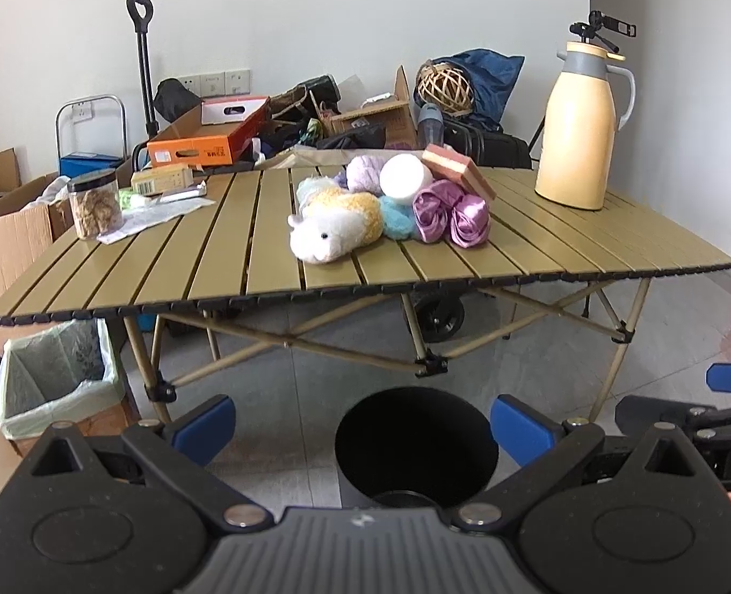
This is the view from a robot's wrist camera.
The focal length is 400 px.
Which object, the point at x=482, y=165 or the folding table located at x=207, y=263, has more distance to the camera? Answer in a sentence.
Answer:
The point at x=482, y=165 is deeper.
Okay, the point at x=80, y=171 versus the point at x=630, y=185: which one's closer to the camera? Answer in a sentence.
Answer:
That would be the point at x=80, y=171.
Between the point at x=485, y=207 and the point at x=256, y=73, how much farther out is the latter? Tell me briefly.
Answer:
29.3 inches behind.
